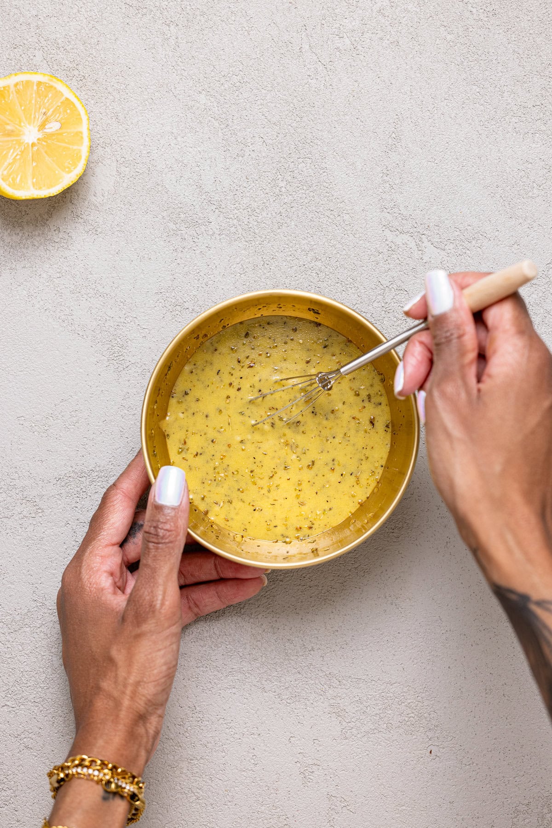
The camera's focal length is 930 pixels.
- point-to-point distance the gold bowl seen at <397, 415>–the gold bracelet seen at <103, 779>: 255 mm
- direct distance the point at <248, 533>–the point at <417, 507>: 107 mm
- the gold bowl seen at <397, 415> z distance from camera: 546 mm
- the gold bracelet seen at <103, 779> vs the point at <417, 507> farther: the point at <417, 507>
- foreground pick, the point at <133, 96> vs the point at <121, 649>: the point at <121, 649>
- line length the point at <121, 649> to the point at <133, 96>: 333 mm
